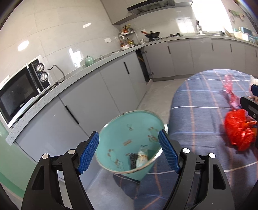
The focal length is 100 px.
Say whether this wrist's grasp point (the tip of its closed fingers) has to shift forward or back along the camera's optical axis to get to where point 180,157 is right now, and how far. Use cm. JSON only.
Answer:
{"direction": "back", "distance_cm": 6.5}

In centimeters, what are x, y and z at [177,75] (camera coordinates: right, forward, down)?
(93.3, 164.4, -57.8)

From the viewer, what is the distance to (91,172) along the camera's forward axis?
2.190 feet

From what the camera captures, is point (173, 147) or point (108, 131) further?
point (108, 131)

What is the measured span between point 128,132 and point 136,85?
97.7cm

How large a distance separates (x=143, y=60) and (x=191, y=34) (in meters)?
1.273

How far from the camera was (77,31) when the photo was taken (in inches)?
41.28

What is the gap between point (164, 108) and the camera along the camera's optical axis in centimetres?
122.4

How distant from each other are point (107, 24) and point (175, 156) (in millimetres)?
2327

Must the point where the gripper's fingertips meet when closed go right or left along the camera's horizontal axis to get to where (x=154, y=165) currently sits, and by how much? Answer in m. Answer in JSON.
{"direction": "right", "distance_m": 0.064}

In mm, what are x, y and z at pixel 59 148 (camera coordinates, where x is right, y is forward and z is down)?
(-424, 470, 260)

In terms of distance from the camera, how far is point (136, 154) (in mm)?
410

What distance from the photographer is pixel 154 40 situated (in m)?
1.569

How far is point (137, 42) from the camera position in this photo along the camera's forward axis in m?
2.018

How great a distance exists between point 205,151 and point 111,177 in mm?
815

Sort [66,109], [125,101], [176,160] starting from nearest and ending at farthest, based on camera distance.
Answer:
[176,160]
[66,109]
[125,101]

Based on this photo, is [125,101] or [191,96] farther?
[125,101]

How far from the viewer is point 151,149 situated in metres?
0.414

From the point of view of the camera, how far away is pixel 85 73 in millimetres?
628

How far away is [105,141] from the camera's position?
334 mm

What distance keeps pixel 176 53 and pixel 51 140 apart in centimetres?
195.0

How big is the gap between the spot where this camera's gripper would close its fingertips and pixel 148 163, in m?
0.113

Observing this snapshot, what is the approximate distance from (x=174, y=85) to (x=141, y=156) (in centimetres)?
154.2

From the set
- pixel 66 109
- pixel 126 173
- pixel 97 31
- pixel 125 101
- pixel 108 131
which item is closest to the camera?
pixel 126 173

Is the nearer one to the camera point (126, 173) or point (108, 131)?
point (126, 173)

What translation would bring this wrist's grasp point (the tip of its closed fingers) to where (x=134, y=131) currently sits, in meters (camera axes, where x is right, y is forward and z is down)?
(0.028, 0.271, 0.069)

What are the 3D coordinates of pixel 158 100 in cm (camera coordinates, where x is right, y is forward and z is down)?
(44.2, 140.7, -8.3)
